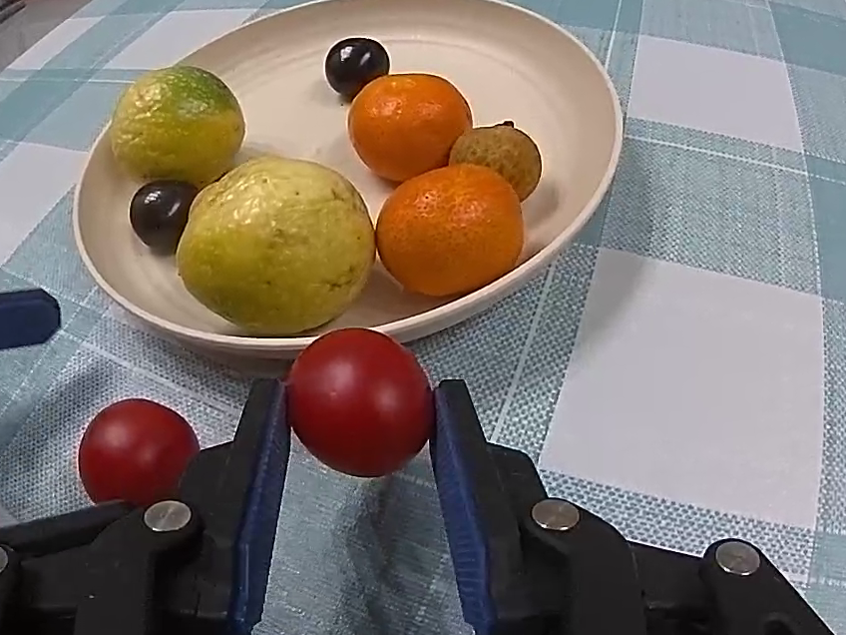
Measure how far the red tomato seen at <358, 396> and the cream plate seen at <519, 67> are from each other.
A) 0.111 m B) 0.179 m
B
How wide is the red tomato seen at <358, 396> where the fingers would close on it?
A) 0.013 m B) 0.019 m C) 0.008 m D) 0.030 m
D
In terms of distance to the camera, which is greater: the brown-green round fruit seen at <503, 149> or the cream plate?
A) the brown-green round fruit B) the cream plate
B
